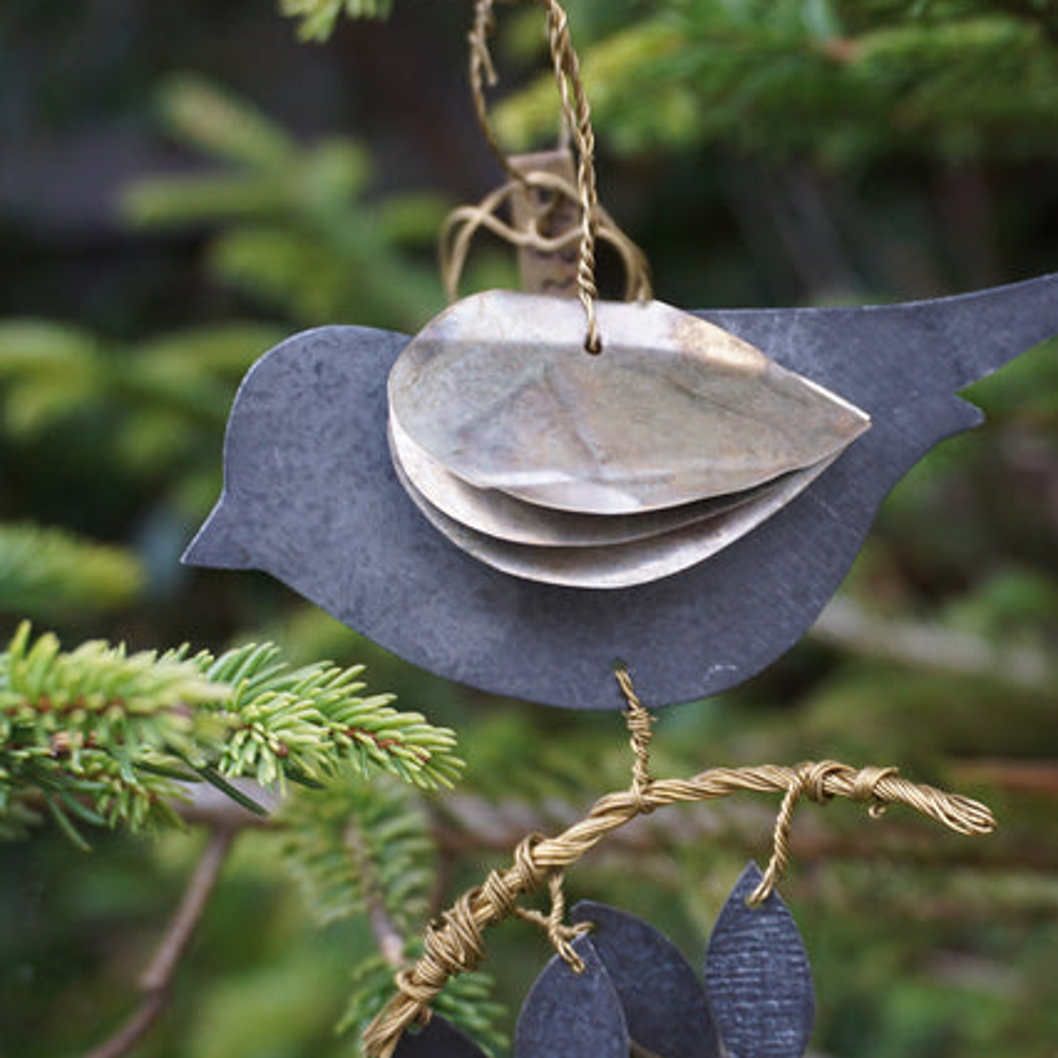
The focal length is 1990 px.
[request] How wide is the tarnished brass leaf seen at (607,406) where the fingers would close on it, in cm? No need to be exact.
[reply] 3 centimetres.
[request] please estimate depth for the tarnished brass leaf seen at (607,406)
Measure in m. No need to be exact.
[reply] 0.27 metres.
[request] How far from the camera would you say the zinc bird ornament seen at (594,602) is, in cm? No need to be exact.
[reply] 28 centimetres.
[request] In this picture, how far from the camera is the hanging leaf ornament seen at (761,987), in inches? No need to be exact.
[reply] 10 inches.
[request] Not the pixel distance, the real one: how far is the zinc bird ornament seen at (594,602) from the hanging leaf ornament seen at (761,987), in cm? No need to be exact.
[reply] 6 centimetres.
